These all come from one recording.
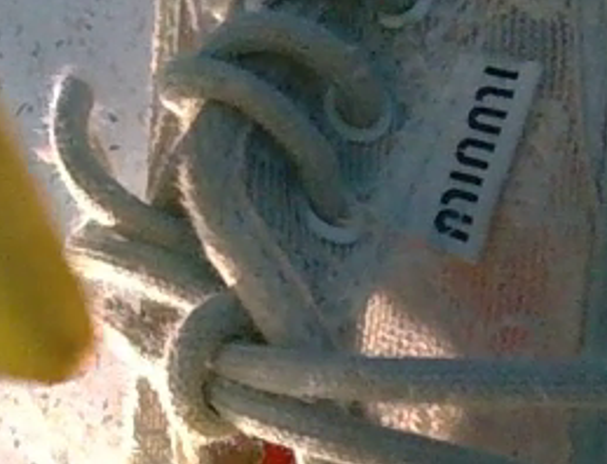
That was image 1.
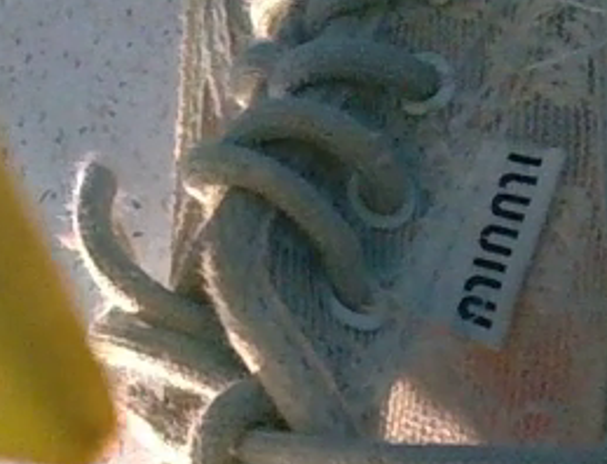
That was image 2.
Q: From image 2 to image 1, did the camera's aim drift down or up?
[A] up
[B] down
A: B
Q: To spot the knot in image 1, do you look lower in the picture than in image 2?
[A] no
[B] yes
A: A
